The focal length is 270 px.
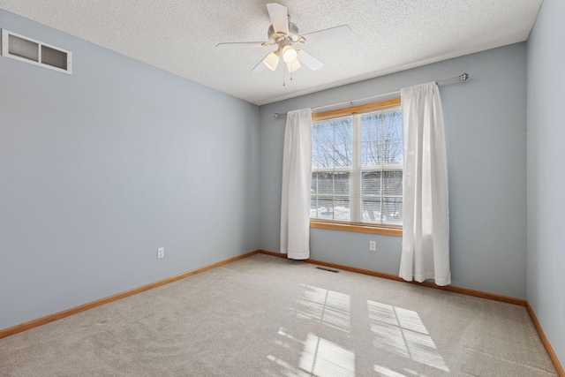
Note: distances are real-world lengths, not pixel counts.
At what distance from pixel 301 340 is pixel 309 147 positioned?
8.74 ft

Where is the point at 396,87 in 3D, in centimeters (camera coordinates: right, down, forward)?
(139, -122, 331)

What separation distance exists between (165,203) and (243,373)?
2.20 m

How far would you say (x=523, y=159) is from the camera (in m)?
2.60

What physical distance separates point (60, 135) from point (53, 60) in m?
0.66

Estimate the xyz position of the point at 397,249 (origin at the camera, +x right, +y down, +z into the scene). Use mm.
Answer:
(1400, 740, 3311)

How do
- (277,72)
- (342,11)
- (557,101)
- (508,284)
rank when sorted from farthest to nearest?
(277,72) → (508,284) → (342,11) → (557,101)

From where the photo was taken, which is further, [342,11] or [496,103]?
[496,103]

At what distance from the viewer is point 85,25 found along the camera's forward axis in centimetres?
234

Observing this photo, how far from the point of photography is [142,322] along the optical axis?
2.32m

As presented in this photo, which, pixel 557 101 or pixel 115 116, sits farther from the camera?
pixel 115 116

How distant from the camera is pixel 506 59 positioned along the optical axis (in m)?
2.68

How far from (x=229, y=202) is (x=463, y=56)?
11.2 feet

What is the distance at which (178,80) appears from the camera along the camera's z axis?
3424mm

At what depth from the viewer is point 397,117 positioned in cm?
341

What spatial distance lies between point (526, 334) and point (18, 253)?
4.05m

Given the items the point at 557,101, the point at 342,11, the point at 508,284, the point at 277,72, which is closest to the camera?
the point at 557,101

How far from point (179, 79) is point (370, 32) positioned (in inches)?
90.7

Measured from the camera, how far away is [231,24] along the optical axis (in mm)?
2312

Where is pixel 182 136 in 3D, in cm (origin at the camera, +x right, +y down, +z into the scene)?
(-128, -66, 347)

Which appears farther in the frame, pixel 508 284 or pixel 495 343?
pixel 508 284

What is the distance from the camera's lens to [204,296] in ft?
9.45

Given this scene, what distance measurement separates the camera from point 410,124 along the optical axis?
310 centimetres
